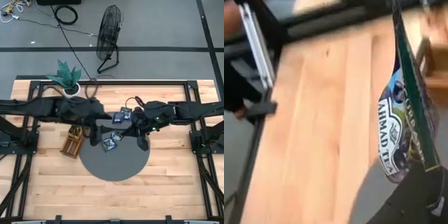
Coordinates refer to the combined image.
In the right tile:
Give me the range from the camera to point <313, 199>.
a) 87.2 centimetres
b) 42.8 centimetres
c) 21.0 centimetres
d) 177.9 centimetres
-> b
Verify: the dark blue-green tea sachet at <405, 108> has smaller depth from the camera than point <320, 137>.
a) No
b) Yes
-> b
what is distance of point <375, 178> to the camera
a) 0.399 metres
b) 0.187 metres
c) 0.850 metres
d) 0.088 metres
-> a
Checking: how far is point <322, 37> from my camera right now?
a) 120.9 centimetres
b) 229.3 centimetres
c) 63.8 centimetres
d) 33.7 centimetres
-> c
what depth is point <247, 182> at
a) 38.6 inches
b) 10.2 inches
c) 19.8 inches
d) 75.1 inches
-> c
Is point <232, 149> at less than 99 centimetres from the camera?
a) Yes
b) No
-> b
